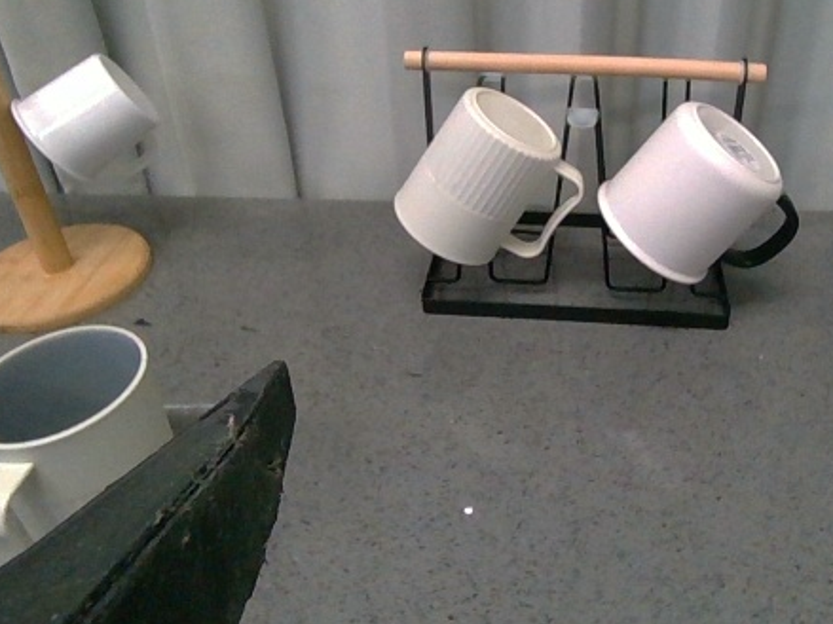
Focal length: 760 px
### How far is the cup at (63, 412) laterally from where the fingertips are?
The left/right gap between the gripper fingers and the cup at (63, 412) measures 25.4cm to the left.

### How far does the arm still need to advance before the fingertips are even with the cup at (63, 412)?
Along the gripper's pointing direction, the cup at (63, 412) lies ahead of the fingertips by 21.3cm.

### Camera frame question: should the TCP go up or down to point at the cup at (63, 412)?
In this camera frame, the fingers aim at the cup at (63, 412) once they move down.

